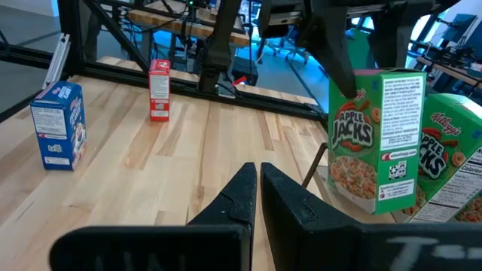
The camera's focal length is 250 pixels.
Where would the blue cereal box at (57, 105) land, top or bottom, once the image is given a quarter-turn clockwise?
top
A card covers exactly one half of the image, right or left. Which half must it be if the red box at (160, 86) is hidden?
left
